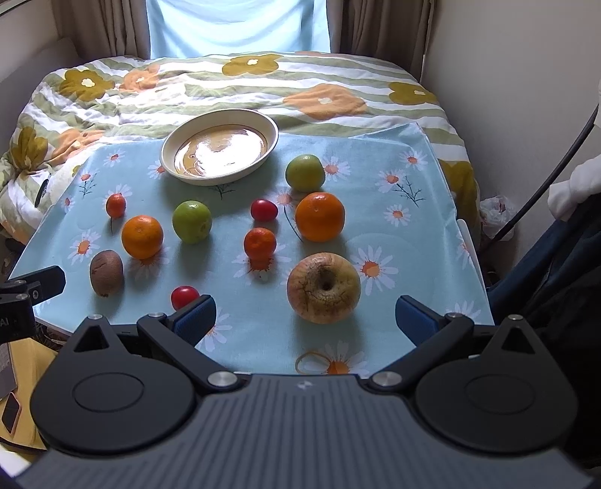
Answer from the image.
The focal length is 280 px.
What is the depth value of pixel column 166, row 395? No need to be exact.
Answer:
about 5 cm
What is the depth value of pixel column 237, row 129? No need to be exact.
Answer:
about 49 cm
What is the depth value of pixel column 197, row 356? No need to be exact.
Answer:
about 7 cm
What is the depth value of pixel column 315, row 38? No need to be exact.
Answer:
about 141 cm
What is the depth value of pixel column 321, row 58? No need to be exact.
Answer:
about 114 cm
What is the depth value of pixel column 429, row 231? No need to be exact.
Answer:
about 37 cm
